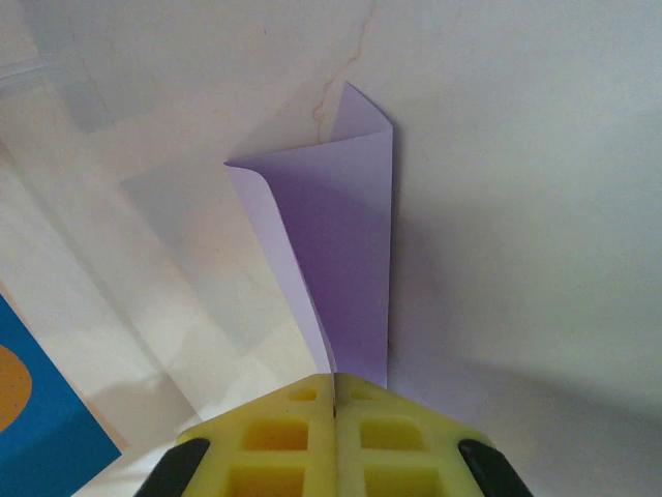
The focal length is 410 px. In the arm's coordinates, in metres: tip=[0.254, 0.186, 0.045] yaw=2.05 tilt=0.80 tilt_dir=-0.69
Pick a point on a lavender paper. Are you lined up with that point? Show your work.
Lavender paper: at (352, 269)
Going straight down, the gripper lands at: (422, 308)
Gap right in the picture ≈ -0.019 m
Gap up in the picture ≈ 0.007 m
Picture right, in the arm's axes = (cos(yaw), sin(yaw)) = (cos(2.05), sin(2.05)) = (-0.461, 0.887)
Picture up, in the arm's axes = (-sin(yaw), cos(yaw)) = (-0.887, -0.461)
Move = gap right * picture right + gap up * picture up = -0.019 * (-0.461, 0.887) + 0.007 * (-0.887, -0.461) = (0.003, -0.020) m
New position = tip + move = (0.254, 0.186) + (0.003, -0.020) = (0.257, 0.166) m
Length of the move = sqrt(0.003^2 + (-0.020)^2) = 0.02022 m
Lined up (within 0.02 m)? 0.02022 >= 0.02, so no
